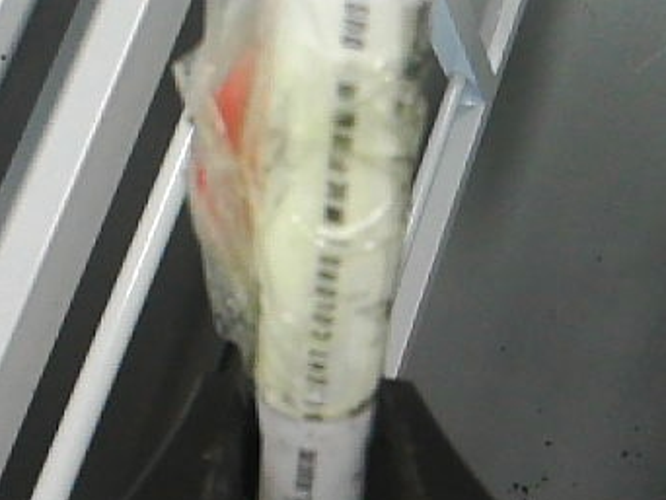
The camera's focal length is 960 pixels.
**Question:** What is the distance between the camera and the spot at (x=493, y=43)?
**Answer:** I'd say 23.2 inches.

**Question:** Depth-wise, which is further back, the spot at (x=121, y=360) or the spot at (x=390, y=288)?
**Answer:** The spot at (x=121, y=360) is deeper.

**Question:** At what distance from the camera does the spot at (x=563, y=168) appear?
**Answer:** Its depth is about 38.5 inches.

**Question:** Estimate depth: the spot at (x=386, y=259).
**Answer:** The camera is 3.9 inches from the spot at (x=386, y=259).

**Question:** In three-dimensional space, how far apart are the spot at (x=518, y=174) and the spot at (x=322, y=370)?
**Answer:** Approximately 35.8 inches.

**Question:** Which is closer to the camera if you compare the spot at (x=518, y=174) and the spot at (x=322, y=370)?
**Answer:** The spot at (x=322, y=370) sits closer.

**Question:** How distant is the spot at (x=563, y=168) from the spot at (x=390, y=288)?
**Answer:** 35.8 inches or so.

